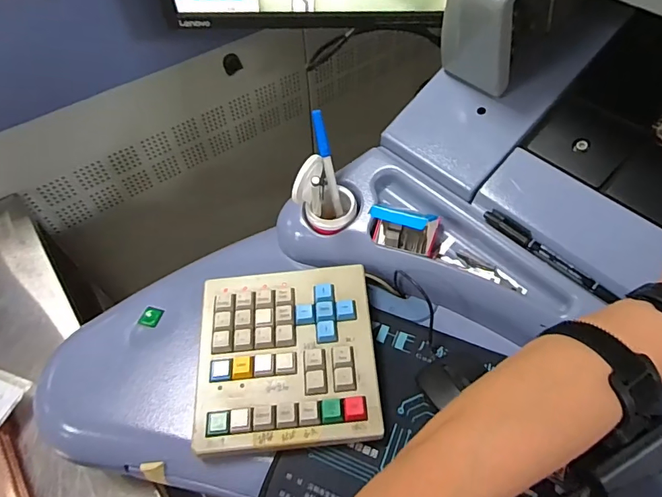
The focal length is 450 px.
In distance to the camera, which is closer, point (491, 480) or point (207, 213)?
point (491, 480)

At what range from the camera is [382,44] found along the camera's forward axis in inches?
41.36

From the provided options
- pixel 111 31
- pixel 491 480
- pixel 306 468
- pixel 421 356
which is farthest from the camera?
pixel 111 31

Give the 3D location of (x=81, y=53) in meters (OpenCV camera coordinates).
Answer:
(-0.326, -0.255, 0.595)

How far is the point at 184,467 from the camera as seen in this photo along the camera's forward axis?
1.320 ft

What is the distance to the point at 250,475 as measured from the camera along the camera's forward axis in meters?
0.387

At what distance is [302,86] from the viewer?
952mm

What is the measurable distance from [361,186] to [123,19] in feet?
1.304

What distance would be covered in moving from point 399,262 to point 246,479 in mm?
235

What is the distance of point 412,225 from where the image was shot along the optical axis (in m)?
0.409

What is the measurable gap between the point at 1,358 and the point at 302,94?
2.307ft

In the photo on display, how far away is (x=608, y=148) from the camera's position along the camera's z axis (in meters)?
0.414

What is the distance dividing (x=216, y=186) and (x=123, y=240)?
0.216 meters

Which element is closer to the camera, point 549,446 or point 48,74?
point 549,446

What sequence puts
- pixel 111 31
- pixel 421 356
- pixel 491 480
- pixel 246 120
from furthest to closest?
pixel 246 120 > pixel 111 31 > pixel 421 356 > pixel 491 480

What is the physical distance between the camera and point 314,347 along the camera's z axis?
0.402 m

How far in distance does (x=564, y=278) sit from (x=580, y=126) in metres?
0.165

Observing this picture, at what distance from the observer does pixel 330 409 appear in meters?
0.372

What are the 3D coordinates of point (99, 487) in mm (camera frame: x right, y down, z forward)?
(-238, 245, 476)

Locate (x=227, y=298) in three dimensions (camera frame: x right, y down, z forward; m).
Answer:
(-0.098, 0.047, 0.430)

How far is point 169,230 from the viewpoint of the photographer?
0.981 metres

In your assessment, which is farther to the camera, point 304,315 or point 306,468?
point 304,315

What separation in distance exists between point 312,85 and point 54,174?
52.3cm
